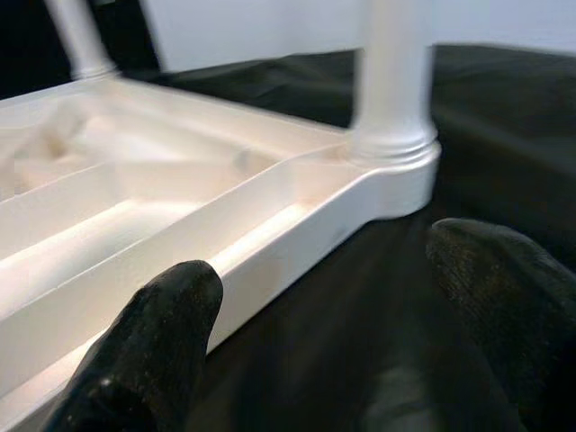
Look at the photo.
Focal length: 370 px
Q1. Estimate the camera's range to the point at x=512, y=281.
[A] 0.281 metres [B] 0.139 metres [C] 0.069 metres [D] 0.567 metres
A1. [C] 0.069 metres

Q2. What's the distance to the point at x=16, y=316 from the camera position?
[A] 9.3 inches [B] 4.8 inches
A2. [B] 4.8 inches

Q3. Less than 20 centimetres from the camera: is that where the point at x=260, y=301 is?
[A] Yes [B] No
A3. [A] Yes

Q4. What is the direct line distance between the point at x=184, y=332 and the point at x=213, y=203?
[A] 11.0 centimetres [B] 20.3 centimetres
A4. [A] 11.0 centimetres

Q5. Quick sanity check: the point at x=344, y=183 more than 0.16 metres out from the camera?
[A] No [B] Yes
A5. [B] Yes

